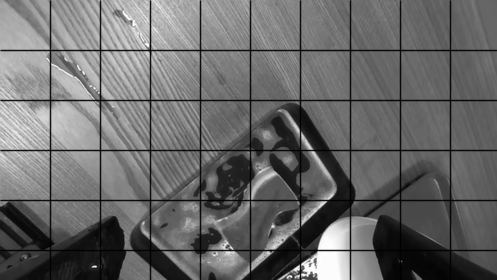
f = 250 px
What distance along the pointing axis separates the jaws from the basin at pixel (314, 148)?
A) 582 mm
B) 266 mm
B)
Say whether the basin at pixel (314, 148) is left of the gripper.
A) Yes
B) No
B)
